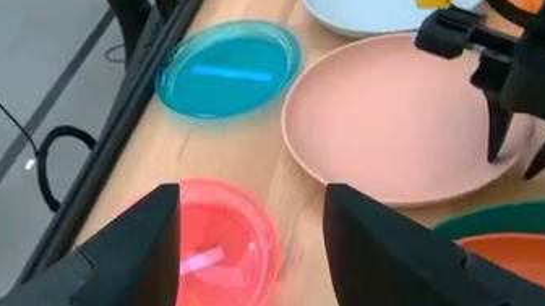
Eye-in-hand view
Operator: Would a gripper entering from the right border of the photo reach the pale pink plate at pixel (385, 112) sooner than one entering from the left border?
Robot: Yes.
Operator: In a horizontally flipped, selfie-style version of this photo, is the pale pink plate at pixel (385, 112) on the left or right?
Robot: Left.
